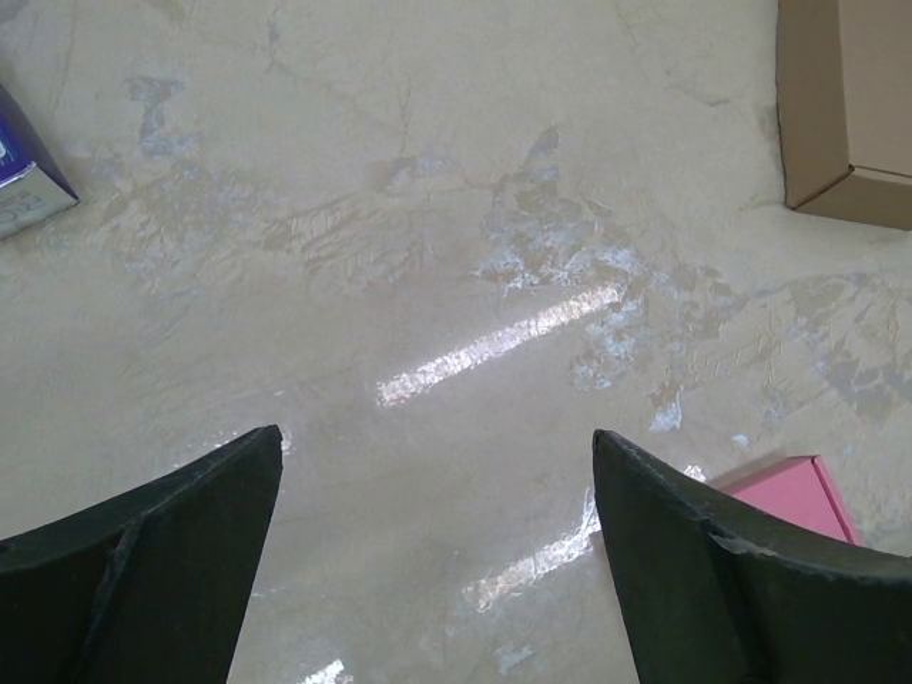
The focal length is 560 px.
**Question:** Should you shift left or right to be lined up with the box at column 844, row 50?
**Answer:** Right

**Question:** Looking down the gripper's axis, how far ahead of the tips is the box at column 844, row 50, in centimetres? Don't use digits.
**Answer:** Twenty-eight centimetres

